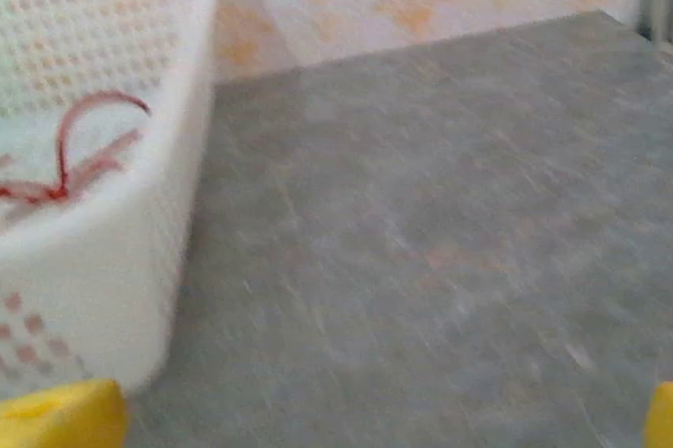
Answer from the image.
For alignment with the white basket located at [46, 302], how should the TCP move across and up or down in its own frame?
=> 10 cm left, then 4 cm down
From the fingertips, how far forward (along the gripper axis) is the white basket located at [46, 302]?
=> 8 cm
